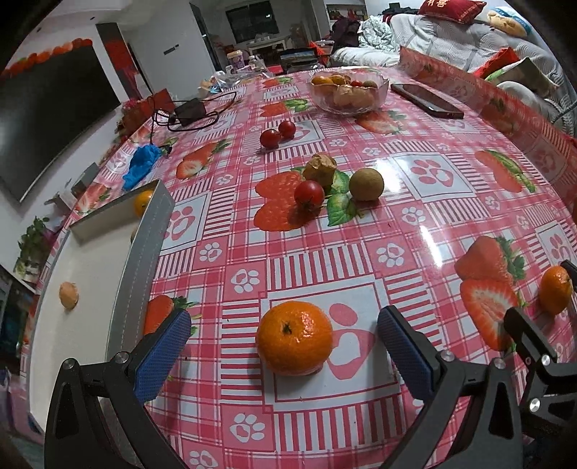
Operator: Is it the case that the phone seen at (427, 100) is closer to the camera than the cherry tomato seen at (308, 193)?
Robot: no
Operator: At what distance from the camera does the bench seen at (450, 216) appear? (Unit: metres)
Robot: 0.133
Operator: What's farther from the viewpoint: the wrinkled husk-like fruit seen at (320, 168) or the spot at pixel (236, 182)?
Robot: spot at pixel (236, 182)
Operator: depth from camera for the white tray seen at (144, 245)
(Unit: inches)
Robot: 6.2
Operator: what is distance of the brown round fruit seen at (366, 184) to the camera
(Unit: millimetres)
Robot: 147
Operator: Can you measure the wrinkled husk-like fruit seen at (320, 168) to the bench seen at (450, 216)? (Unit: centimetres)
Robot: 11.0
